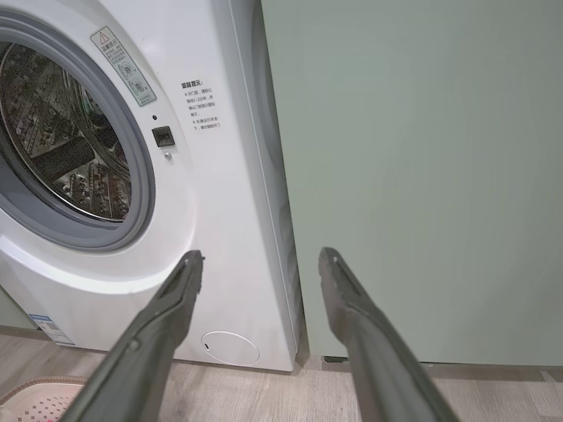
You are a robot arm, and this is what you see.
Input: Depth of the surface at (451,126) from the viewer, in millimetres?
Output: 276 mm
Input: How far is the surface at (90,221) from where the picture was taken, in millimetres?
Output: 504 mm
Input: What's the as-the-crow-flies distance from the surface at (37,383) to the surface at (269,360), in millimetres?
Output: 409 mm
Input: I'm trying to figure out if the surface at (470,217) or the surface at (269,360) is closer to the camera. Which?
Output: The surface at (470,217)
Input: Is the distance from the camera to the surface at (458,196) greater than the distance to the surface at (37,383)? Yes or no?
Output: No
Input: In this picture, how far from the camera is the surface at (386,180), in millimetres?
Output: 313 mm
